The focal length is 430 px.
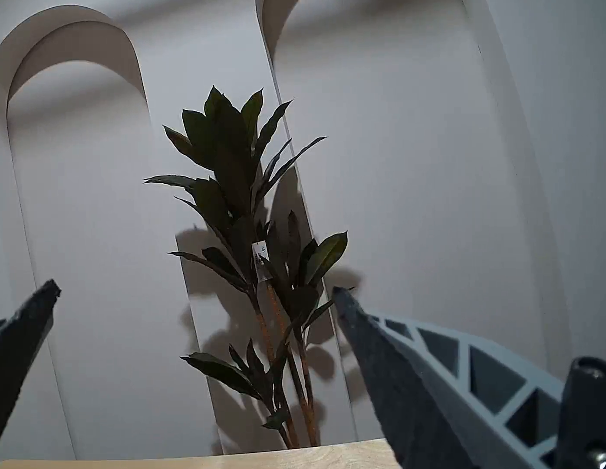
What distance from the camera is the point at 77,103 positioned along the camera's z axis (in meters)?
1.692

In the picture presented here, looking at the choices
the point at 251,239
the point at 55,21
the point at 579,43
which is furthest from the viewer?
the point at 55,21

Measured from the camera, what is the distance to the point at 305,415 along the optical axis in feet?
4.834

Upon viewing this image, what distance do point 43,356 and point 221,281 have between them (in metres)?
0.962

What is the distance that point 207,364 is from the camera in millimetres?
1314

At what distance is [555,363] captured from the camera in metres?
1.653

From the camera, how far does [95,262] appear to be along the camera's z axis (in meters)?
1.734

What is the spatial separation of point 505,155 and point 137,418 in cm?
185.6

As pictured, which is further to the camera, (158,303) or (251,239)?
(158,303)

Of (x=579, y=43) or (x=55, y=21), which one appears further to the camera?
(x=55, y=21)

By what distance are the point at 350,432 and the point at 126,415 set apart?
963 millimetres

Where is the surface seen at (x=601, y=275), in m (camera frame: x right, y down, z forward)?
(1.041, 0.150, 1.506)

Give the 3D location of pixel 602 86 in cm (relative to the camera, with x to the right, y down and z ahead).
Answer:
(107.0, -49.5, 145.9)

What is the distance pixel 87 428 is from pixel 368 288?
140.8 centimetres

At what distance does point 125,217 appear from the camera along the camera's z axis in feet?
5.629

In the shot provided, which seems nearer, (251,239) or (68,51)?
(251,239)

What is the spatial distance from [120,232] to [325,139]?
0.951 meters

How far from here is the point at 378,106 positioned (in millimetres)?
1675

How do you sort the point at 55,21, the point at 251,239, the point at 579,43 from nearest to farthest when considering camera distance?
the point at 251,239 → the point at 579,43 → the point at 55,21

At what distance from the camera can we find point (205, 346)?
156.8 centimetres

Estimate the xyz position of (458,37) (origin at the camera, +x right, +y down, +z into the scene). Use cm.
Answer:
(62.4, -75.0, 164.3)

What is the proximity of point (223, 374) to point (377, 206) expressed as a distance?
85.1 cm

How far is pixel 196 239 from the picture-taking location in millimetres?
1570
